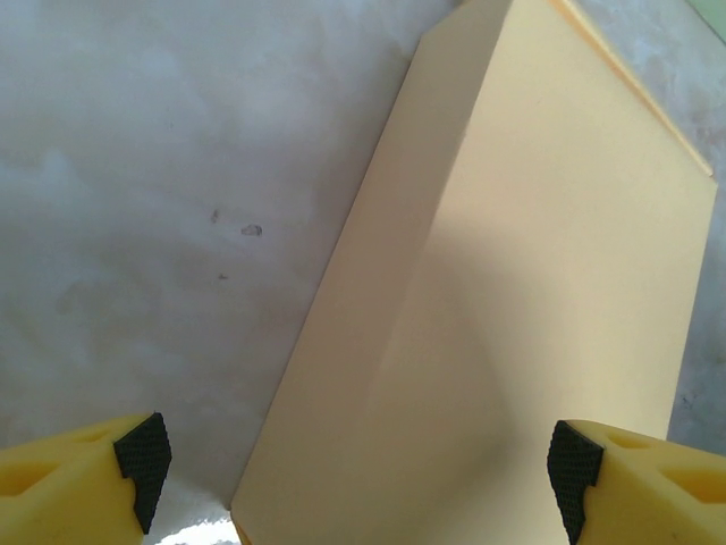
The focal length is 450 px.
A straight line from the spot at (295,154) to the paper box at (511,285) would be 6.5 cm long.
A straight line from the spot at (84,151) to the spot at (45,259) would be 2.4 cm long.
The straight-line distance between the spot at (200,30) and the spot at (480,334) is 9.9 cm.
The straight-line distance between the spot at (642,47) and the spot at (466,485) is 22.4 cm.
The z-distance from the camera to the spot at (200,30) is 10.9 cm.
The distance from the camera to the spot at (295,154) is 12.1 cm.
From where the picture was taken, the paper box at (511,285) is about 10.5 cm away.
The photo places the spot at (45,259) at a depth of 9.2 cm.
